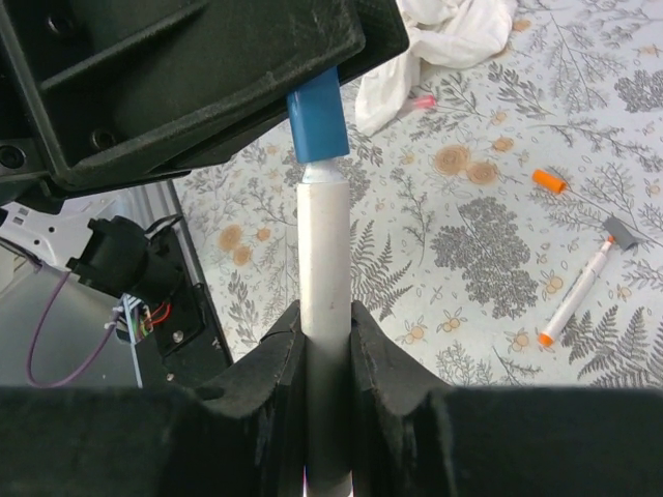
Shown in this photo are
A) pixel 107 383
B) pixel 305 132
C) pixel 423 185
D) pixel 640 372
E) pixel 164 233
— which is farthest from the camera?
pixel 164 233

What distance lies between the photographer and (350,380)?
0.371 ft

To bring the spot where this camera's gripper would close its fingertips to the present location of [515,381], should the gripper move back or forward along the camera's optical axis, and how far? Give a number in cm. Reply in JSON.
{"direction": "forward", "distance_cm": 22.6}

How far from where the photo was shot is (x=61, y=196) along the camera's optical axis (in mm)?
124

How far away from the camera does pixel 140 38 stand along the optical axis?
4.02 inches

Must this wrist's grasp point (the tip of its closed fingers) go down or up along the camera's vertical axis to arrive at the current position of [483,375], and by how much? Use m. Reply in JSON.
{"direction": "down", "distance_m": 0.091}

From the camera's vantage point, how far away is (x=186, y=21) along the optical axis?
0.322 feet

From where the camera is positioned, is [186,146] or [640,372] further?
[640,372]

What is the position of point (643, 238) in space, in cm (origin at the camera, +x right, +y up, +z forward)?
(26.5, 0.8, 37.7)

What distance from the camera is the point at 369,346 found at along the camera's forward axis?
0.100 metres

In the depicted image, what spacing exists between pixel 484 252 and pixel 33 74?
39.8 cm

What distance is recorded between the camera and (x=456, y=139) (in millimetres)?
507

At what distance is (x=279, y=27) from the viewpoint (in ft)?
0.288

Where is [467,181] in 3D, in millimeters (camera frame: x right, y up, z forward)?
(145, 71, 478)

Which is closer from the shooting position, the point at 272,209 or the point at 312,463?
the point at 312,463

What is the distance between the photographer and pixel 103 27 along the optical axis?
0.113m

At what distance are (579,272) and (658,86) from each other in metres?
0.206

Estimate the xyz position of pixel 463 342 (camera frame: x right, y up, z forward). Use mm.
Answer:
(121, -86, 408)

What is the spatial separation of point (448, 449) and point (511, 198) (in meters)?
0.453

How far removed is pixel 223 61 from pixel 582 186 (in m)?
0.415

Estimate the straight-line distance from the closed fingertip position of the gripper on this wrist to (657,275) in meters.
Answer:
0.340

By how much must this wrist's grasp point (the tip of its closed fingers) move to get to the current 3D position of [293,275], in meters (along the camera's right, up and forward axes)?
(-0.044, -0.012, 0.380)

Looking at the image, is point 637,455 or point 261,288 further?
point 261,288

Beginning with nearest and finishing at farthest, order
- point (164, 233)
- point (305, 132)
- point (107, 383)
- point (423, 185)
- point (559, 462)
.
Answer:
point (559, 462), point (305, 132), point (423, 185), point (107, 383), point (164, 233)

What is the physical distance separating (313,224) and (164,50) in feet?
0.175

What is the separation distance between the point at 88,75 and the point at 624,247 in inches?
16.16

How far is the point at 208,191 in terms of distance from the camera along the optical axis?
2.194 ft
